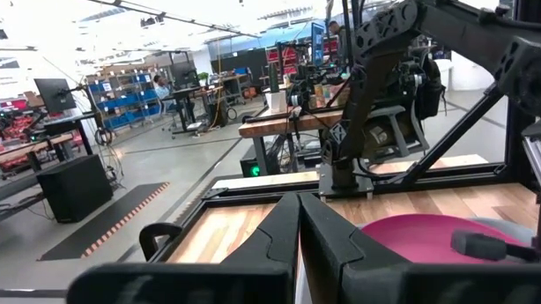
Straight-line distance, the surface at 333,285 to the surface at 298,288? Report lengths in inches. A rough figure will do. 16 in
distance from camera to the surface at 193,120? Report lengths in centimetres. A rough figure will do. 551 cm
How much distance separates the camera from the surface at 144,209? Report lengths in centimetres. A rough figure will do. 277 cm
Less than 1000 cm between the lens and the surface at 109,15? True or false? true
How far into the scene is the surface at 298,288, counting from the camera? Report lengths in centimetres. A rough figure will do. 42 cm
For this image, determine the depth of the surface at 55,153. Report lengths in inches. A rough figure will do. 139 in
